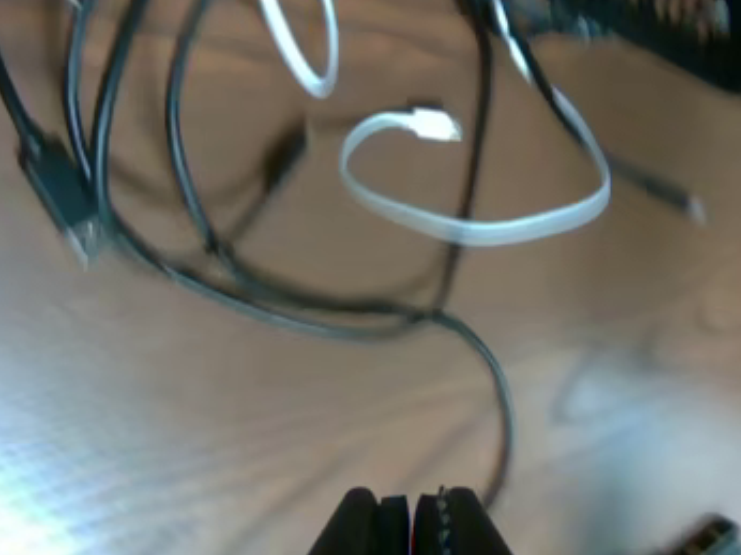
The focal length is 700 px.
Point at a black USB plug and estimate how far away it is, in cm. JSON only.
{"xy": [48, 163], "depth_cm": 23.5}
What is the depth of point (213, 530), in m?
0.298
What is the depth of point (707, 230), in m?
0.528
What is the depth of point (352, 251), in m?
0.322
